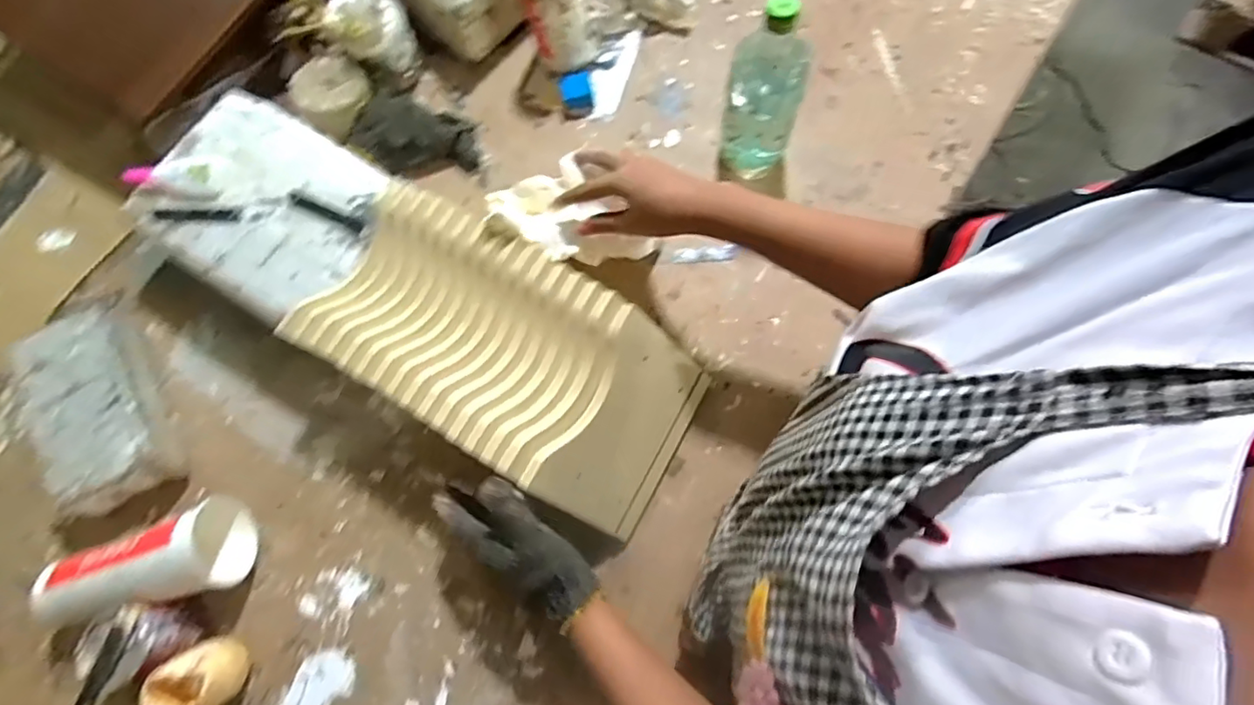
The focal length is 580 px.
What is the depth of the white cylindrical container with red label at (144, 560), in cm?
56.1
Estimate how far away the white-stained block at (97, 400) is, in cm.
62.7
